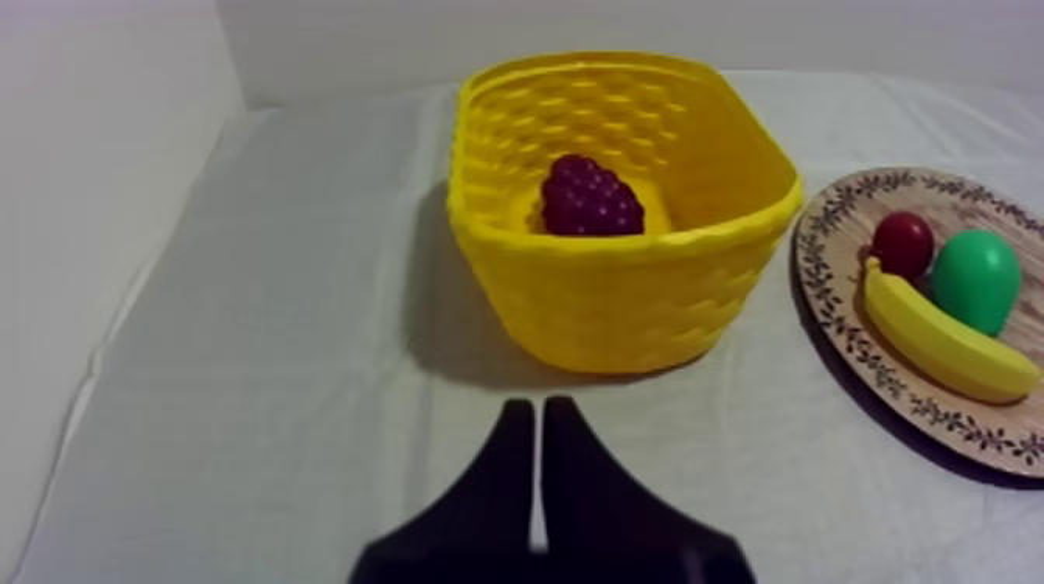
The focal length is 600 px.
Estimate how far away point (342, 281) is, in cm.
42.8
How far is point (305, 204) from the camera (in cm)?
50.5
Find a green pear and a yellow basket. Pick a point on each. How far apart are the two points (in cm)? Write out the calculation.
Green pear: at (977, 280), depth ~ 31.4 cm
Yellow basket: at (622, 303), depth ~ 29.3 cm
Gap across the image ~ 25.4 cm
Depth gap = 31.4 - 29.3 = 2.1 cm
Total distance = sqrt(gap across the image**2 + depth gap**2) = sqrt(25.4**2 + 2.1**2) = 25.5 cm
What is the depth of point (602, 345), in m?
0.32
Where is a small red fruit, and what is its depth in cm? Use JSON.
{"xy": [904, 243], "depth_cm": 36.1}
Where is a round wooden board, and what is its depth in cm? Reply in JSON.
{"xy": [831, 257], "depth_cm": 40.0}
